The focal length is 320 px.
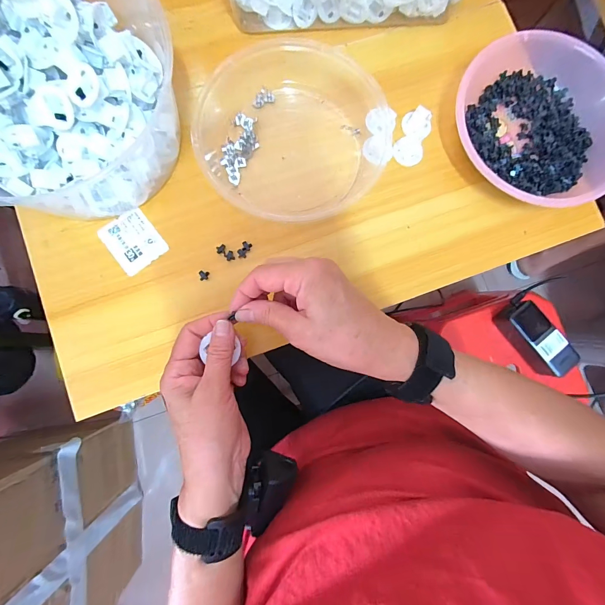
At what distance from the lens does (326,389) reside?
425 millimetres

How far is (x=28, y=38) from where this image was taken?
10.93 inches

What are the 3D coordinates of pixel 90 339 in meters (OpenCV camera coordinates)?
(-0.208, 0.036, 0.316)

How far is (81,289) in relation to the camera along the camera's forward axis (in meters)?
0.32

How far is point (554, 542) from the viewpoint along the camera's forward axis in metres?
0.18

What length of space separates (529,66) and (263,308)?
1.373 ft

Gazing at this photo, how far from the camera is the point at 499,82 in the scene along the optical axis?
0.37m

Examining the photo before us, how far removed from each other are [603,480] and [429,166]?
12.42 inches

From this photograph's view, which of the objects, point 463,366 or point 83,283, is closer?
point 463,366

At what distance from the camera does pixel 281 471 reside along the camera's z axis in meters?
0.28

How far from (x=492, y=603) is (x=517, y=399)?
0.401 ft

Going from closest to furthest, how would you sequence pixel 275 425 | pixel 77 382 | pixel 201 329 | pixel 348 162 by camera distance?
pixel 201 329
pixel 77 382
pixel 348 162
pixel 275 425

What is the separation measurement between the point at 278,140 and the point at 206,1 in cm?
18.6

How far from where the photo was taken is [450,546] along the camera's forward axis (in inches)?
8.03

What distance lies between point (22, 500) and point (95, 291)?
0.38m

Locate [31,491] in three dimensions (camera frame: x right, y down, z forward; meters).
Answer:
(-0.401, 0.281, 0.477)

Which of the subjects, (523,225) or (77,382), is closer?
(77,382)

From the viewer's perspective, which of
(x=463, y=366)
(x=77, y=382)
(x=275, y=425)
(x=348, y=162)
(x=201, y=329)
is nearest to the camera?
(x=463, y=366)

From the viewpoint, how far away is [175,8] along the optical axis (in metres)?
0.36

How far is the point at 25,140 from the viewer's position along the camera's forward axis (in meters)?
0.29

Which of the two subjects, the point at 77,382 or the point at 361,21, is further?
the point at 361,21

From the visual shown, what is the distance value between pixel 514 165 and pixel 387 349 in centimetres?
28.3

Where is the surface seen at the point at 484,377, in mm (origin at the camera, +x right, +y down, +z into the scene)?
(132, 54, 234)
